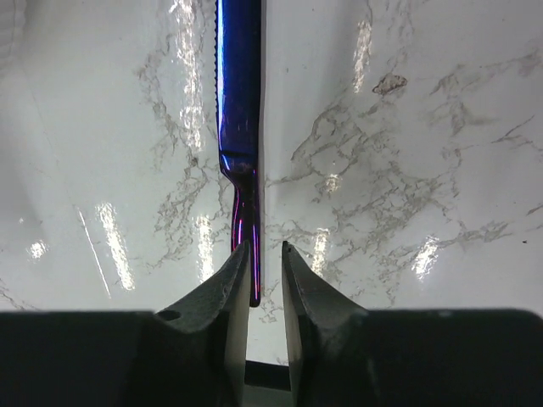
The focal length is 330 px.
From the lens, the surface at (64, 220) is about 0.20 metres away.
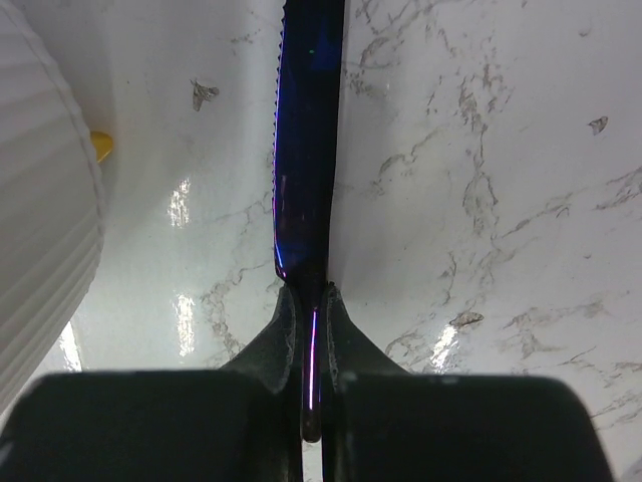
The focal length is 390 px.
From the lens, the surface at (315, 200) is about 0.13 metres away.
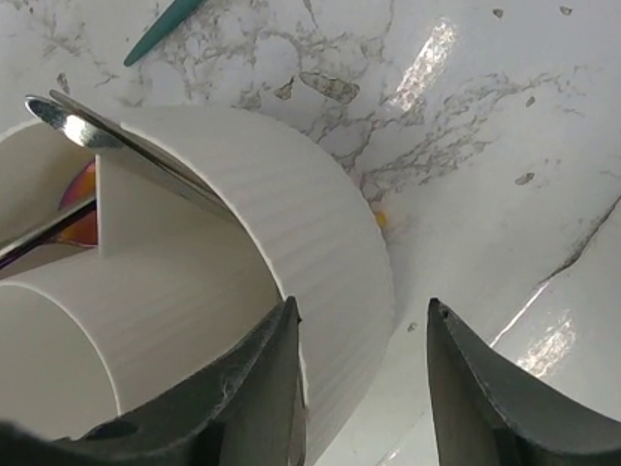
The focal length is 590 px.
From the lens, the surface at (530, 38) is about 0.20 metres away.
